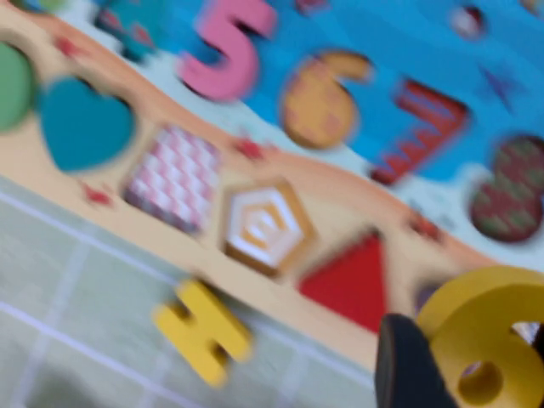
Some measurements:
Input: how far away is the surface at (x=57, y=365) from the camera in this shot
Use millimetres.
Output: 210
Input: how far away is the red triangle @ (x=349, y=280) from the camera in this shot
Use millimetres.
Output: 194
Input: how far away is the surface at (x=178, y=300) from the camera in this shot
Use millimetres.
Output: 205
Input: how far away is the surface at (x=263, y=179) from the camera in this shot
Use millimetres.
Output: 198
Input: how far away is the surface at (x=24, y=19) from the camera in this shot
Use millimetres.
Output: 209
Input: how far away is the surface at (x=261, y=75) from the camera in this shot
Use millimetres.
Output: 198
